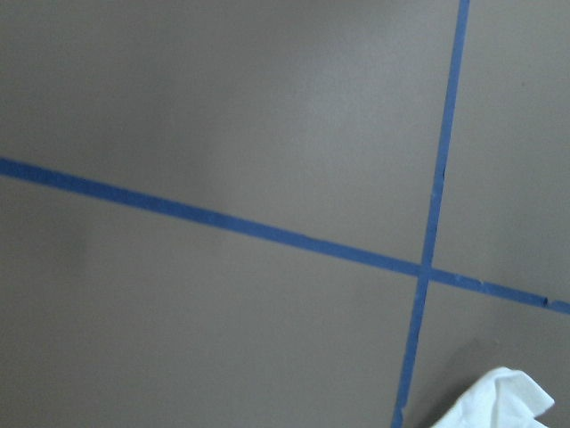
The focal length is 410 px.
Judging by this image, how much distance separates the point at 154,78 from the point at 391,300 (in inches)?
8.75

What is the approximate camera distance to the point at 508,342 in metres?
0.334

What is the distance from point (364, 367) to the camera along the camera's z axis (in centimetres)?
29.1

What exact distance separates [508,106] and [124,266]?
1.094 feet

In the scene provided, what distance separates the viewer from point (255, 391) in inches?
10.43

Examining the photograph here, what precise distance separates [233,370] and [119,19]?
232 mm

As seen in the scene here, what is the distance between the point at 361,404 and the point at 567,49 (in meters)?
0.372

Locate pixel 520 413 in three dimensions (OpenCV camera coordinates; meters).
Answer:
(0.185, 0.155, 0.325)

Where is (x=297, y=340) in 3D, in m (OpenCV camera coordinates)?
(0.008, 0.083, 0.277)

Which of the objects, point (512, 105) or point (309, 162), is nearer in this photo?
point (309, 162)

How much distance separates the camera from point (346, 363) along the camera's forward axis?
11.30 inches

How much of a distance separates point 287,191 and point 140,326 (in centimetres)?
12.6

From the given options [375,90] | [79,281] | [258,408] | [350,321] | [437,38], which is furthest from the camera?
[437,38]

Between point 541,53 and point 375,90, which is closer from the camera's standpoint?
point 375,90

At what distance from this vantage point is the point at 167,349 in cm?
25.0

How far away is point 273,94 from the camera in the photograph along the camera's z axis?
288 mm

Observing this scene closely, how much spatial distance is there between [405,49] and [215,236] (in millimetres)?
211

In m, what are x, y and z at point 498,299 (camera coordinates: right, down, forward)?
(0.172, 0.067, 0.335)

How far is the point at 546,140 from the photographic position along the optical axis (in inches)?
14.48

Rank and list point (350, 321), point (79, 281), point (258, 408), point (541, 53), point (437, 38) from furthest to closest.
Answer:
point (541, 53) > point (437, 38) > point (350, 321) > point (258, 408) > point (79, 281)

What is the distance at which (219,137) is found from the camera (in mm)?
273

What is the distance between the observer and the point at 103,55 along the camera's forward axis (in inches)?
10.00

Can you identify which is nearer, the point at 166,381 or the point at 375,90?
the point at 166,381
